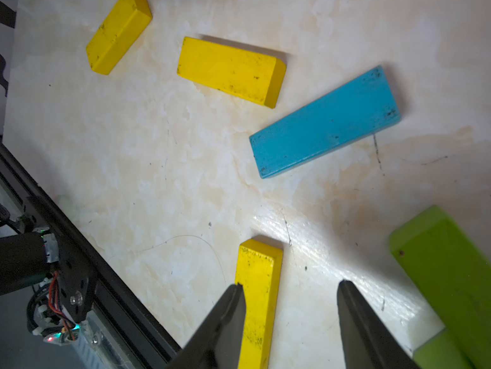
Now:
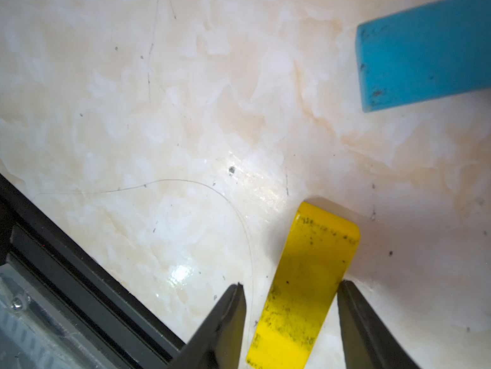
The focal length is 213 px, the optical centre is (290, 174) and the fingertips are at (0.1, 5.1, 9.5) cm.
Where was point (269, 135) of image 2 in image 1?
[226, 199]
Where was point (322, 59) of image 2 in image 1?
[245, 152]
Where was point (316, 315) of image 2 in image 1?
[260, 319]
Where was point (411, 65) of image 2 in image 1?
[275, 152]
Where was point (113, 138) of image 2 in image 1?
[149, 214]
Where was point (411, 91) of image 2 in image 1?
[278, 165]
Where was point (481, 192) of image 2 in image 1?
[346, 216]
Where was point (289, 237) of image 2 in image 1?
[238, 264]
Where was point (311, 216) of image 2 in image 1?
[248, 246]
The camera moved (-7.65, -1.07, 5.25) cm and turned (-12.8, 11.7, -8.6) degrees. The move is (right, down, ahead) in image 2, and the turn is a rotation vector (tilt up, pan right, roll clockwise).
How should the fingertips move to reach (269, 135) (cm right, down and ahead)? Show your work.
Same point in image 1: (226, 199)
Lens distortion: small
Corrected for the turn = (226, 199) rotated by (12.8, -11.7, 8.6) degrees = (175, 137)
Disparity in x = 175 − 269 = -94 px
Pixels from centre = 175 − 290 = -115 px
Depth = (focal length × move right − pixels from centre × move ahead) ÷ disparity = (213 × (-7.65) − (-115) × 5.25) ÷ (-94) = (-1629.45 − (-603.75)) ÷ (-94) = -1025.7 ÷ (-94) = 10.9 cm
Right of the camera = (x − centre x) × depth ÷ focal length = (269 − 290) × 10.9 ÷ 213 = -1.1 cm
Down from the camera = (y − centre y) × depth ÷ focal length = (135 − 174) × 10.9 ÷ 213 = -2.0 cm
Offset = (right, down, depth) − fingertips = (-1.1, -2.0, 10.9) − (0.1, 5.1, 9.5) = (-1.2, -7.1, 1.4) cm
Would the fingertips close on that exact spot? no
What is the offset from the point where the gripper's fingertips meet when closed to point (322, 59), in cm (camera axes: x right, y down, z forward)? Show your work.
Same point in image 1: (245, 152)
Lens distortion: small
Corrected for the turn = (245, 152) rotated by (12.8, -11.7, 8.6) degrees = (201, 88)
Disparity in x = 201 − 322 = -121 px
Pixels from centre = 201 − 290 = -89 px
Depth = (focal length × move right − pixels from centre × move ahead) ÷ disparity = (213 × (-7.65) − (-89) × 5.25) ÷ (-121) = (-1629.45 − (-467.25)) ÷ (-121) = -1162.2 ÷ (-121) = 9.6 cm
Right of the camera ≈ 1.4 cm
Down from the camera ≈ -4.8 cm
Offset = (right, down, depth) − fingertips = (1.4, -4.8, 9.6) − (0.1, 5.1, 9.5) = (1.3, -9.9, 0.1) cm
Would the fingertips close on that exact spot? no
